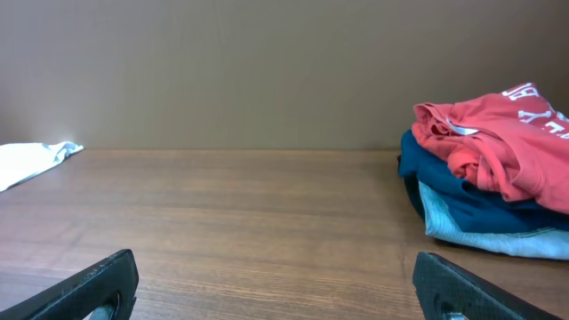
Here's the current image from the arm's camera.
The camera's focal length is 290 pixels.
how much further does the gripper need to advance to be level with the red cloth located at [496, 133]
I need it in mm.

251 mm

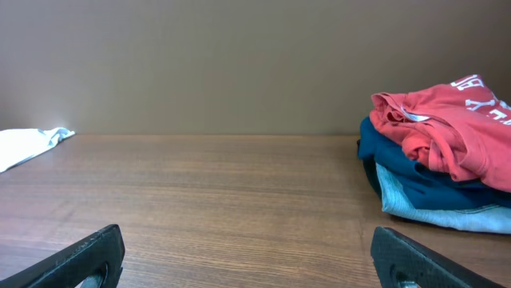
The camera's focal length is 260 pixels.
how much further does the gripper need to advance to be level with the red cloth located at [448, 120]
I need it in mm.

251 mm

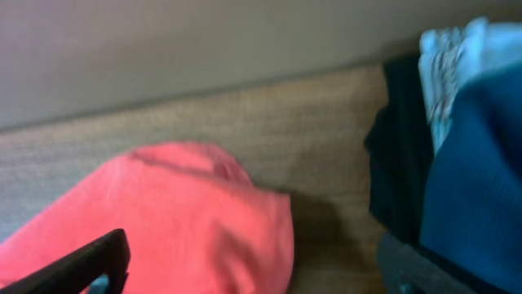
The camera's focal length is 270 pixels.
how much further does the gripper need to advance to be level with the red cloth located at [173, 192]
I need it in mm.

72 mm

